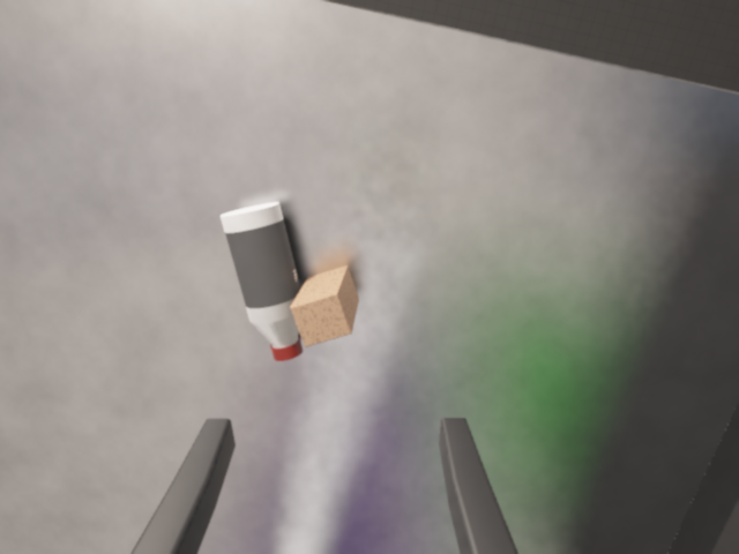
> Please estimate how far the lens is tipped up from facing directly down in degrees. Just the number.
16
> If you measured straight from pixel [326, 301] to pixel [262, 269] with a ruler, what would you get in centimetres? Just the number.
7.5
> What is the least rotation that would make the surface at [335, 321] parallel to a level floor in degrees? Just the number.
0
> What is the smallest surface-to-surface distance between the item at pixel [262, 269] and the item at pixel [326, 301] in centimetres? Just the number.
0.5
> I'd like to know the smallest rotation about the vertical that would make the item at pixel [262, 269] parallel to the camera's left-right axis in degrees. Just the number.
78
